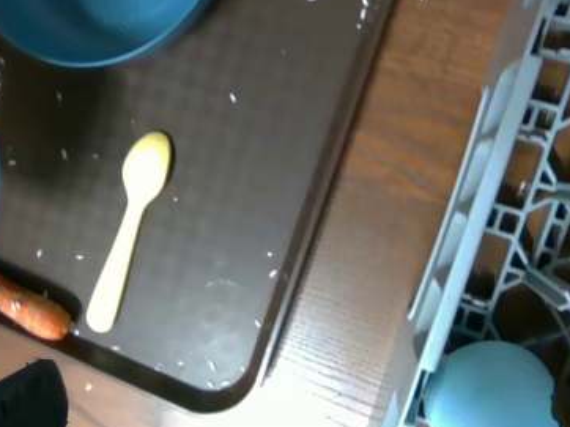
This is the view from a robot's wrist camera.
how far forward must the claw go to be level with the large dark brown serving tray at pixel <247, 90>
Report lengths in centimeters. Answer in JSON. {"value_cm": 29.3}
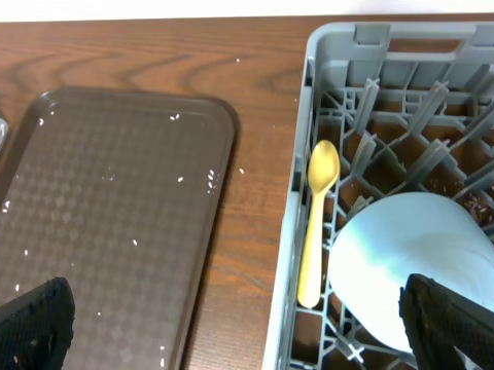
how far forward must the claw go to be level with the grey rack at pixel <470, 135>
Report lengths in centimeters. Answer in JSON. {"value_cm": 23.7}
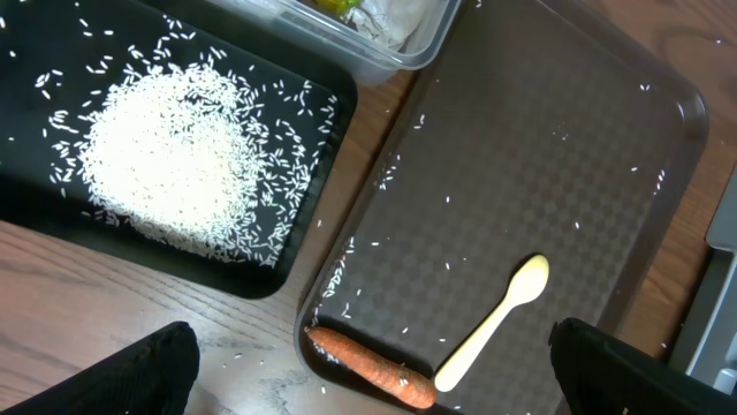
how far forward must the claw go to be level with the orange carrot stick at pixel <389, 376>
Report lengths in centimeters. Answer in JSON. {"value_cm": 15.6}
